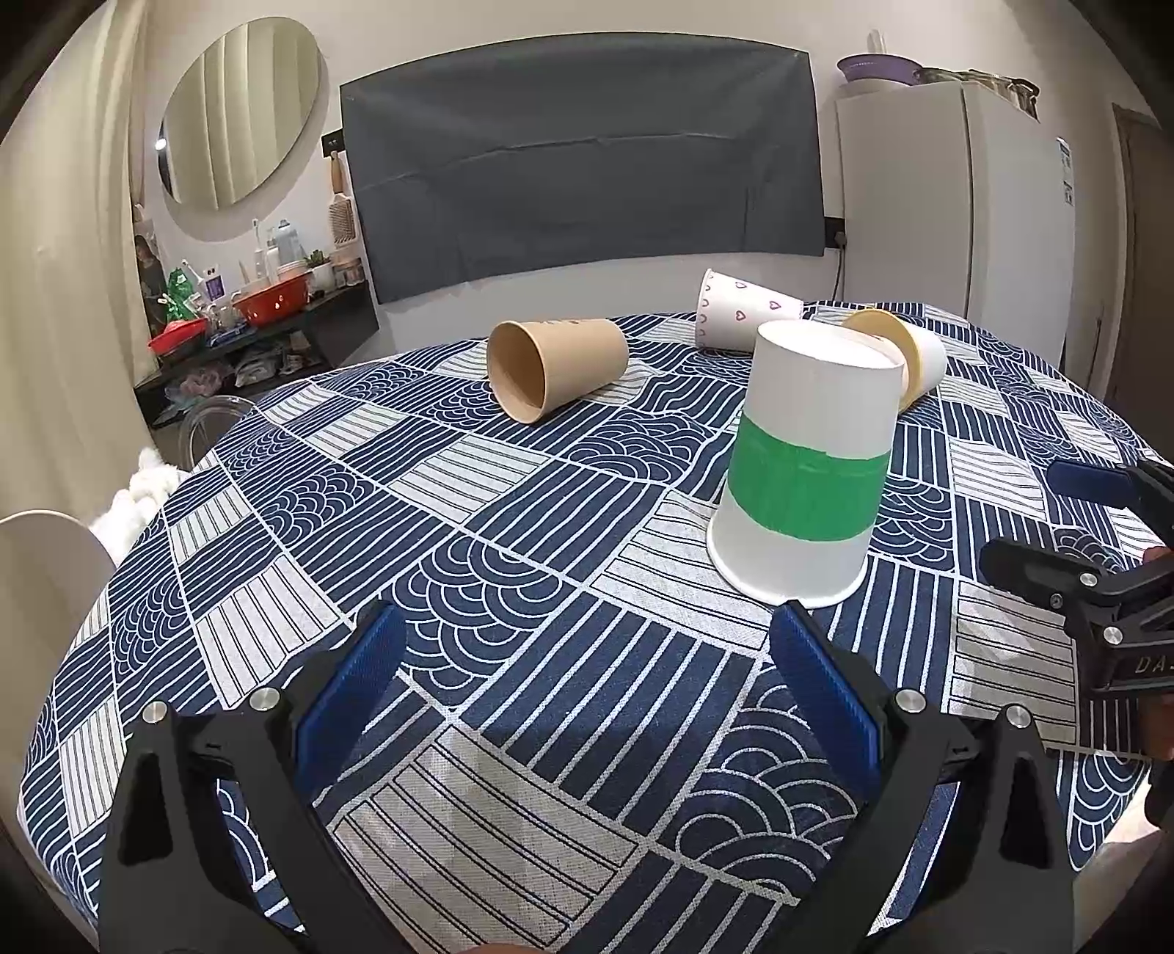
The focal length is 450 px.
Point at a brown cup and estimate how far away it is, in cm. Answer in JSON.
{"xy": [557, 366], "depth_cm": 27.4}
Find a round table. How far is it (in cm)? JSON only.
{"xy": [469, 470], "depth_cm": 26.2}
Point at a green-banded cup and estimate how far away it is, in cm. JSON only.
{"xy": [803, 461], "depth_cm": 12.9}
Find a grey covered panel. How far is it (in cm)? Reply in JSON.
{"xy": [579, 147], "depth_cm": 81.3}
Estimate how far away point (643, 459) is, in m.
0.25
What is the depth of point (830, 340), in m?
0.13
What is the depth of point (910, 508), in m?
0.19
